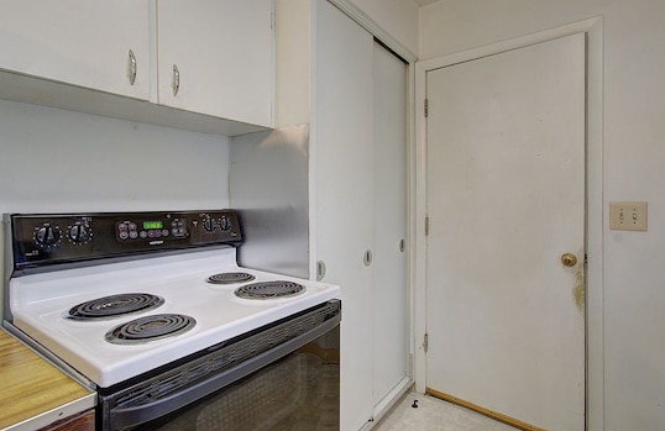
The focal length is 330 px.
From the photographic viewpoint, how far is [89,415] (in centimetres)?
63

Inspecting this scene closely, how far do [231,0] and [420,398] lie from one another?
233cm

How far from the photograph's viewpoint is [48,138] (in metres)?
1.10

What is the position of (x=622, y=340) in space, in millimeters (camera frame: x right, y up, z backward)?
(1368, -585, -1524)

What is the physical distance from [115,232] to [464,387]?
6.52 feet

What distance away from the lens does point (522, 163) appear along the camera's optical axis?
5.67 feet

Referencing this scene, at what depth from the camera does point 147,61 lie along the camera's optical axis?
1003 mm

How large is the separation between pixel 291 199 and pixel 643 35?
1.76 m

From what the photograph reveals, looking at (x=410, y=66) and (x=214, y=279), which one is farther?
(x=410, y=66)

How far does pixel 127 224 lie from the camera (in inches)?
47.6

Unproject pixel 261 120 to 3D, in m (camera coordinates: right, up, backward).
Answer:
(-0.29, 0.40, -1.36)

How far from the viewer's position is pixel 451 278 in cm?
200

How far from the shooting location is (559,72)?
5.27 feet

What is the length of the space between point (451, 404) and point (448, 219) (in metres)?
1.12

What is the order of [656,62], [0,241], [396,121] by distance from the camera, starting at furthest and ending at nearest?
[396,121], [656,62], [0,241]

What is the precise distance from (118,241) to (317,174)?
0.74 meters

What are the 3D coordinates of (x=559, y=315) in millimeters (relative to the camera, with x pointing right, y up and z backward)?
(1167, -510, -1667)

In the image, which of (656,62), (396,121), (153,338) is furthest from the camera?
(396,121)

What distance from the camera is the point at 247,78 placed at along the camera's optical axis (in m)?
1.29

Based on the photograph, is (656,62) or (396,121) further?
(396,121)

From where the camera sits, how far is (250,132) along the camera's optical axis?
59.1 inches

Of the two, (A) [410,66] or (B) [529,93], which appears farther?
(A) [410,66]

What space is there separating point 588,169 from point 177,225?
190 cm
